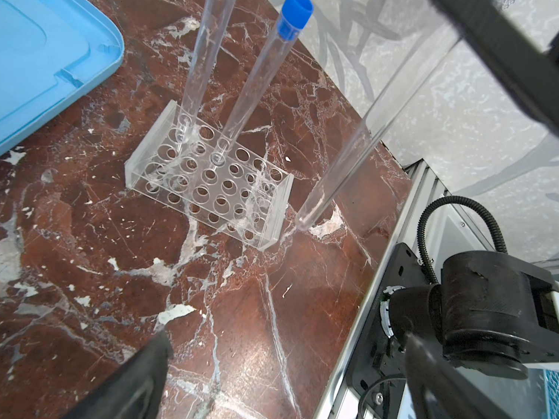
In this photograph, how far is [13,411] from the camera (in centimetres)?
14.8

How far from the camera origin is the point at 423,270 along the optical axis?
0.360m

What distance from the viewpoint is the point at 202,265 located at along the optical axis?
0.225m

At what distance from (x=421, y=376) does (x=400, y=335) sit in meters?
0.226

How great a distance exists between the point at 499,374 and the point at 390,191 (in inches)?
10.20

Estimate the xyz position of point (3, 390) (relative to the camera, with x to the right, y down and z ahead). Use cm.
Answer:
(-15.9, 9.8, 14.9)

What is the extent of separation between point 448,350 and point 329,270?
0.128 meters

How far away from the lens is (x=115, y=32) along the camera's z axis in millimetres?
241

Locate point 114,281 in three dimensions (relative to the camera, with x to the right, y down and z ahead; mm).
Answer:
(-123, 51, 190)

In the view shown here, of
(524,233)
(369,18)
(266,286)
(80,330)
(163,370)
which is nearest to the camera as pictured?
(163,370)

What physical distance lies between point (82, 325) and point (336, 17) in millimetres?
534

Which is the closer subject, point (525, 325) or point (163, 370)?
point (163, 370)

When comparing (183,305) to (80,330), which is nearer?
(80,330)

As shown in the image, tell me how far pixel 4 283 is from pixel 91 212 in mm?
62

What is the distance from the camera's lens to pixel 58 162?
19.9 cm

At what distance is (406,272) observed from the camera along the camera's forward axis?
341mm

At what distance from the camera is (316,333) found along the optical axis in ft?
0.841

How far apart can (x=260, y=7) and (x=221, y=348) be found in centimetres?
45.4

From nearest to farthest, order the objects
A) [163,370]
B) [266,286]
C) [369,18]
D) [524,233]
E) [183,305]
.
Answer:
[163,370], [183,305], [266,286], [369,18], [524,233]

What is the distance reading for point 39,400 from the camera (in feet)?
0.503

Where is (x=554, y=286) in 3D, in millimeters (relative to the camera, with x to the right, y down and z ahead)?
(224, 59, 198)

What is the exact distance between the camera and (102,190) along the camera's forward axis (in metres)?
0.207

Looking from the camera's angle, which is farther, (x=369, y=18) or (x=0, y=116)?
(x=369, y=18)
